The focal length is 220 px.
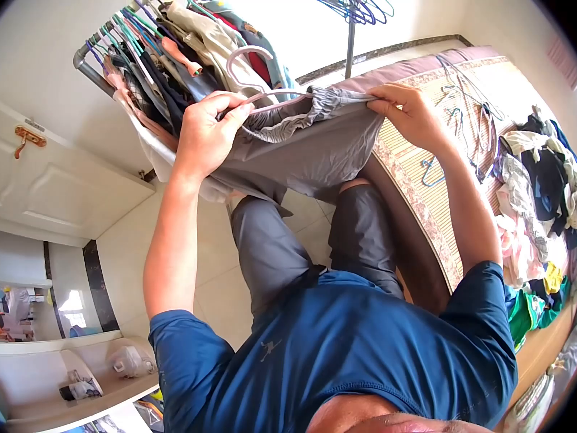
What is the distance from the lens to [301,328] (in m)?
0.286

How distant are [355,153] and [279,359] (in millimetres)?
384

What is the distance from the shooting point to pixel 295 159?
1.352 ft

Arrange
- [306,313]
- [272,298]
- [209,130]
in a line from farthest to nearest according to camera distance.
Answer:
[272,298]
[306,313]
[209,130]

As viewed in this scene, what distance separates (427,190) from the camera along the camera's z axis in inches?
20.08

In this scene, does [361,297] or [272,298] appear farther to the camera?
[272,298]

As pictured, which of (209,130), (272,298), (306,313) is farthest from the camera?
(272,298)

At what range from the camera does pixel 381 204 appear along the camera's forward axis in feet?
1.869

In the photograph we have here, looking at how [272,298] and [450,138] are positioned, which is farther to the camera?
[272,298]

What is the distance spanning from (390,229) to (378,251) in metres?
0.075

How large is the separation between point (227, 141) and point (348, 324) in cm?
28.5

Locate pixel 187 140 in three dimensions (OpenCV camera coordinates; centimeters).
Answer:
(-12.0, -9.2, 23.5)

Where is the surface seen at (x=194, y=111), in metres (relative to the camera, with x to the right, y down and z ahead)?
(-0.108, -0.124, 0.223)

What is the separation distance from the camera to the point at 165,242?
0.264 meters

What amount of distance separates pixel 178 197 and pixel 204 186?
0.283 meters

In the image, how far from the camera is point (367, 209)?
0.565 m

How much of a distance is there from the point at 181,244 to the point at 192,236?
28 mm

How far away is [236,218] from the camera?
0.626 meters

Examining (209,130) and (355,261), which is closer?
(209,130)

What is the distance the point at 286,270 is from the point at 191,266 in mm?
314

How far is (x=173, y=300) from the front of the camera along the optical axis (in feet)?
0.930

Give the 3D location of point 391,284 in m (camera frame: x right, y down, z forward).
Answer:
(0.272, 0.176, 0.517)

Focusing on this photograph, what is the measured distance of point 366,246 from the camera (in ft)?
1.803
